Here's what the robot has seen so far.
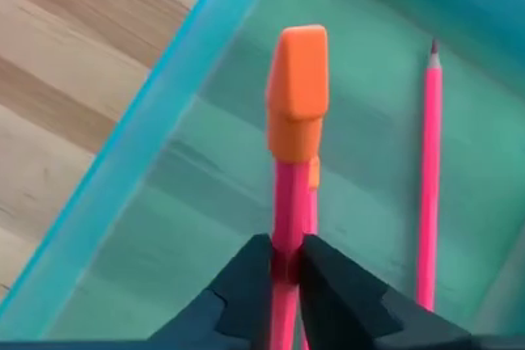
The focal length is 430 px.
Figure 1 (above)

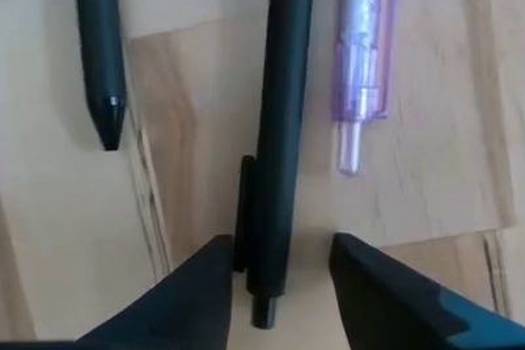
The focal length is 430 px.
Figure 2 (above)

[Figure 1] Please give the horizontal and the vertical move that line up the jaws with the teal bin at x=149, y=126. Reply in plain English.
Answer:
Aligning the claw with the teal bin at x=149, y=126 in the gripper frame takes 2 inches left and 0 inches up.
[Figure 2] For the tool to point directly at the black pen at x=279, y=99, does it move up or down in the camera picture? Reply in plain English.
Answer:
From the wrist cam's viewpoint, getting the tool on the black pen at x=279, y=99 means going up.
